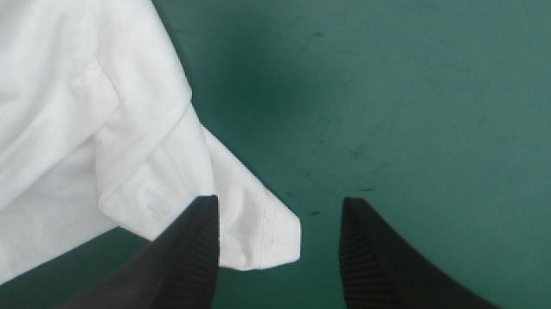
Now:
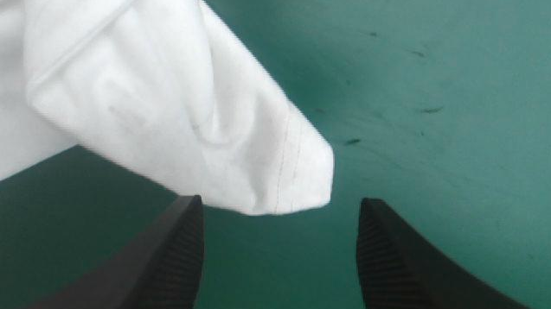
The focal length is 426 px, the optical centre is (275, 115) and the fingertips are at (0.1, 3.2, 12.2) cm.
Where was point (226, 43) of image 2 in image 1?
[221, 154]
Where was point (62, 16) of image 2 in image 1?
[120, 155]
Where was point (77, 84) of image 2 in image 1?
[128, 193]
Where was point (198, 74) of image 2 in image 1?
[203, 178]
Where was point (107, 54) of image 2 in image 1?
[146, 173]
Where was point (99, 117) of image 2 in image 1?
[141, 213]
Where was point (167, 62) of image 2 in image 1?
[183, 173]
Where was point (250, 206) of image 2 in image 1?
[241, 264]
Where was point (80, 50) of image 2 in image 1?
[131, 174]
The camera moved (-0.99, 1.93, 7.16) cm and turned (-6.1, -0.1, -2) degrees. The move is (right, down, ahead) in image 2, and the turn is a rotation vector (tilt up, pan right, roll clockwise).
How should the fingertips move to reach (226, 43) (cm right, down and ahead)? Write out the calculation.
Same point in image 1: (221, 154)
Lens distortion: small
Corrected for the turn = (221, 154) rotated by (6.1, 0.1, 2) degrees = (221, 107)
Parallax in y = 107 - 43 = 64 px
Pixels from centre = 107 - 115 = -8 px
Depth = (focal length * move down - pixels from centre * move ahead) / parallax = (426 * 1.93 - (-8) * 7.16) / 64 = (822.18 - (-57.28)) / 64 = 879.46 / 64 = 13.7 cm
Right of the camera = (x - centre x) * depth / focal length = (226 - 275) * 13.7 / 426 = -1.6 cm
Down from the camera = (y - centre y) * depth / focal length = (43 - 115) * 13.7 / 426 = -2.3 cm
From the fingertips = (right, down, depth) - fingertips = (-1.6, -2.3, 13.7) - (0.1, 3.2, 12.2) = (-1.7, -5.5, 1.5) cm
Between the fingers? no
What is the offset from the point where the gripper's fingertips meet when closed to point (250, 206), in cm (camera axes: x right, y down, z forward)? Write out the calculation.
Same point in image 1: (241, 264)
Lens distortion: small, but the shift is too small to rely on once the turn is undone
Estimated depth ~ 16.3 cm
Right of the camera = (x - centre x) * depth / focal length = (250 - 275) * 16.3 / 426 = -1.0 cm
Down from the camera = (y - centre y) * depth / focal length = (206 - 115) * 16.3 / 426 = 3.5 cm
From the fingertips = (right, down, depth) - fingertips = (-1.0, 3.5, 16.3) - (0.1, 3.2, 12.2) = (-1.1, 0.3, 4.1) cm
Between the fingers? no
